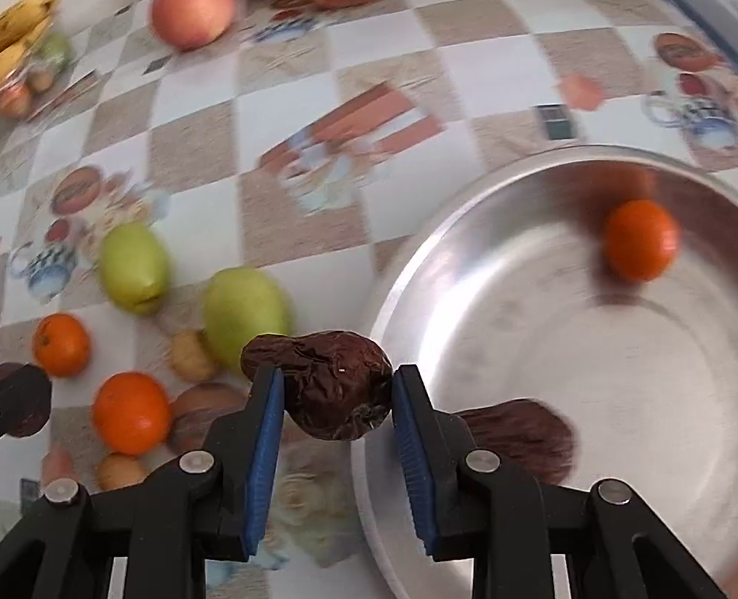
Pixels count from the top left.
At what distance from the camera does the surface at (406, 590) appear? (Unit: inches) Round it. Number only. 5
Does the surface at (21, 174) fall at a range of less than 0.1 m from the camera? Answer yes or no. No.
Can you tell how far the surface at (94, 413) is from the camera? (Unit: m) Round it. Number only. 0.17
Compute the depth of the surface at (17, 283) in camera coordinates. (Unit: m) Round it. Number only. 0.25
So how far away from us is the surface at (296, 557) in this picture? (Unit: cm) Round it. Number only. 17
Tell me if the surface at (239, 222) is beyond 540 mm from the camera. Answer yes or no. No.
